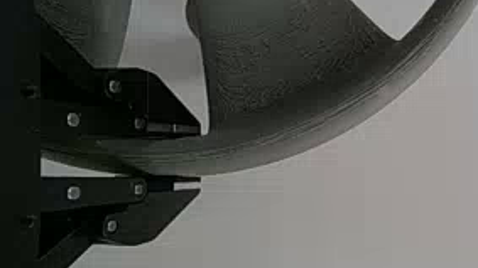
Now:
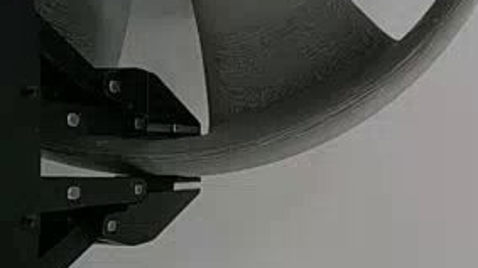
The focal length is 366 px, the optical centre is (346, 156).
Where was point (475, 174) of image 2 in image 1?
[426, 178]
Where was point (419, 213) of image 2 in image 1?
[387, 208]
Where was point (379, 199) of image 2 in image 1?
[357, 200]
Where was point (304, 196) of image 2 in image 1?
[303, 199]
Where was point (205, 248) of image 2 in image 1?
[233, 240]
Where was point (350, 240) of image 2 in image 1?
[337, 229]
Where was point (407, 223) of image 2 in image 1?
[378, 216]
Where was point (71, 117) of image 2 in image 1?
on the gripper
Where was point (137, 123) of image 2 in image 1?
on the gripper
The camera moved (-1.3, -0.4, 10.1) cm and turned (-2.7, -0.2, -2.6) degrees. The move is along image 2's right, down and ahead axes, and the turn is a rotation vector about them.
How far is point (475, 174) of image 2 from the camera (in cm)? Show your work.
Same point in image 1: (426, 178)
Lens distortion: small
With the camera's turn undone = (426, 178) rotated by (2.7, 0.2, 2.6) degrees = (426, 164)
Parallax in x = 426 − 475 = -49 px
Pixels from centre = 426 − 346 = 80 px
Depth = (focal length × move right − pixels from centre × move ahead) / parallax = (366 × (-1.3) − 80 × 10.1) / (-49) = (-475.8 − 808) / (-49) = -1283.8 / (-49) = 26.2 cm
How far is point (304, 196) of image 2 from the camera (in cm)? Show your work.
Same point in image 1: (303, 199)
Lens distortion: small
With the camera's turn undone = (303, 199) rotated by (2.7, 0.2, 2.6) degrees = (303, 180)
Parallax in y = 180 − 196 = -16 px
Pixels from centre = 180 − 156 = 24 px
Depth = (focal length × move down − pixels from centre × move ahead) / parallax = (366 × (-0.4) − 24 × 10.1) / (-16) = (-146.4 − 242.4) / (-16) = -388.8 / (-16) = 24.3 cm
